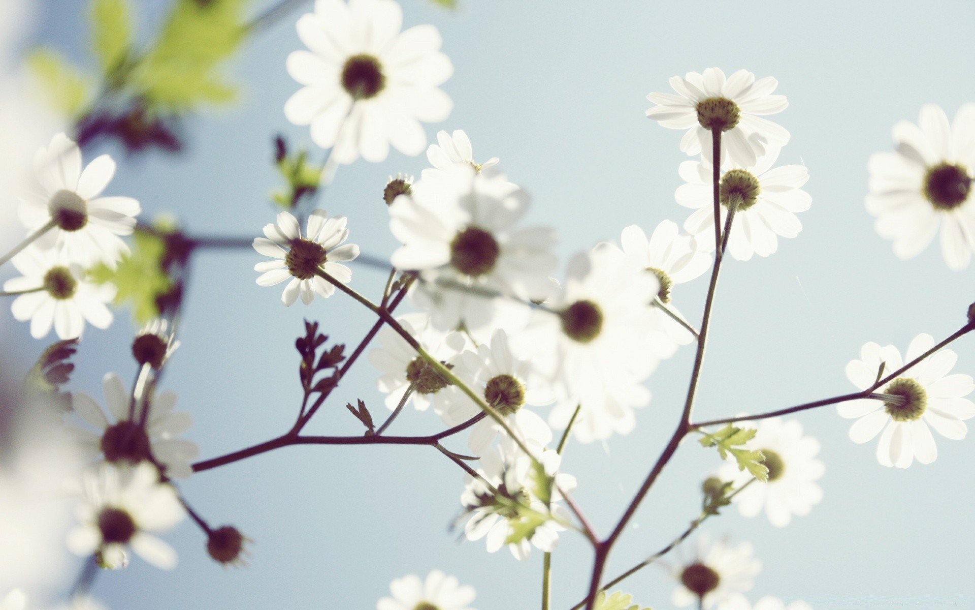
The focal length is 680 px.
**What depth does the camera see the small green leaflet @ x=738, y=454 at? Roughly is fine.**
Approximately 10 centimeters.

